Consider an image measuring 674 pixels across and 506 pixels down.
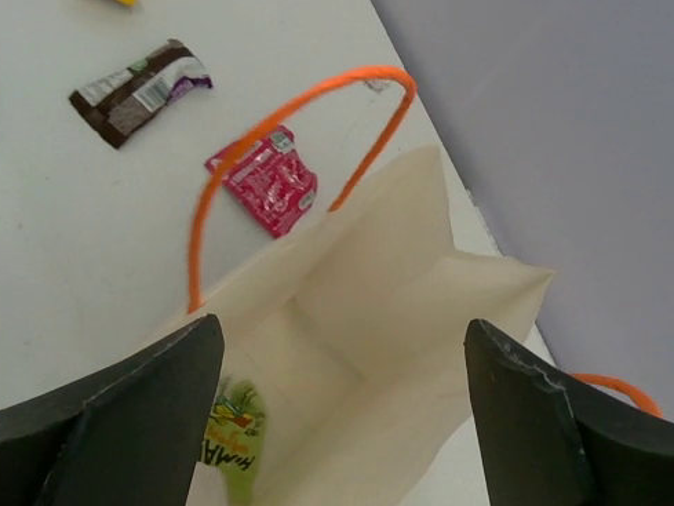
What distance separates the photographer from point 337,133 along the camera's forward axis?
58.4 cm

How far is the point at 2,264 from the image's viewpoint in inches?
16.80

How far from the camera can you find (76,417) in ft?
0.261

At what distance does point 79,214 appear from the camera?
0.461m

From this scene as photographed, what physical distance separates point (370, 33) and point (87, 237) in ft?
1.321

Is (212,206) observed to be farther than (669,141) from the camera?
Yes

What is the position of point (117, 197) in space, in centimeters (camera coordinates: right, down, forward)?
(-18.9, -4.7, 47.7)

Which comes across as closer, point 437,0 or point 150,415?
point 150,415

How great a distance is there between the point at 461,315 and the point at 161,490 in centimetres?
21.7

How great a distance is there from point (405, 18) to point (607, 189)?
0.322 meters

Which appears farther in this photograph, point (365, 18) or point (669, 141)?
point (365, 18)

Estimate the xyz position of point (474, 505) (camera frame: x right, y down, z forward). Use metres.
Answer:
(0.127, 0.233, 0.483)

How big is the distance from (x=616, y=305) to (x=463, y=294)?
287 mm

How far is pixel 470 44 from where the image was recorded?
22.37 inches

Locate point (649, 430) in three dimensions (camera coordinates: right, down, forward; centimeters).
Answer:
(4.4, 2.5, 7.2)

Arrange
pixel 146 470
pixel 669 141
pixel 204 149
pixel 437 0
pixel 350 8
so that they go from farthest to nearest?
1. pixel 350 8
2. pixel 437 0
3. pixel 204 149
4. pixel 669 141
5. pixel 146 470

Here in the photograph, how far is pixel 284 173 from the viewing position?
0.521m

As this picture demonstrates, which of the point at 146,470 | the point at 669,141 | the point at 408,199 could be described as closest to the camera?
the point at 146,470

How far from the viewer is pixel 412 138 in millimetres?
618

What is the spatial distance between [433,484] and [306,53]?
18.40 inches

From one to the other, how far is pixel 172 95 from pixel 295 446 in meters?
0.343

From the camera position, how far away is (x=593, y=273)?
50.9 cm

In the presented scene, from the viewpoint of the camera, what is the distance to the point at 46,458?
70 mm
